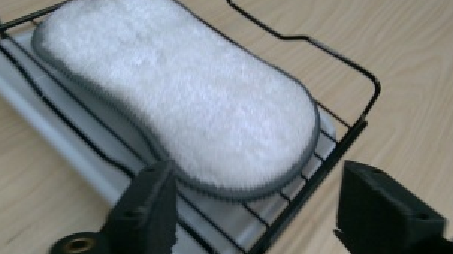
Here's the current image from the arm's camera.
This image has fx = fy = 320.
[request] The white fluffy cloth — depth? Roughly is fine.
[reply] roughly 16 centimeters
[request] Could you estimate how far the rack is from the camera? Roughly is fine.
[reply] roughly 17 centimeters
[request] I need the length of the white fluffy cloth. Roughly is fine.
[reply] roughly 16 centimeters
